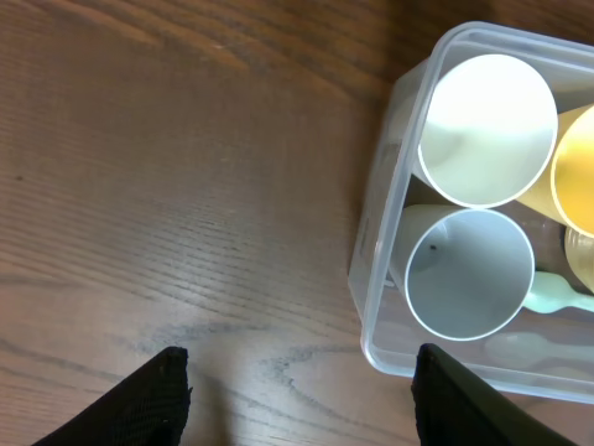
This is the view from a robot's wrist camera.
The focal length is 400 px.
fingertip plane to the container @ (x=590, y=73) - 0.149 m
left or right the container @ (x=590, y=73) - right
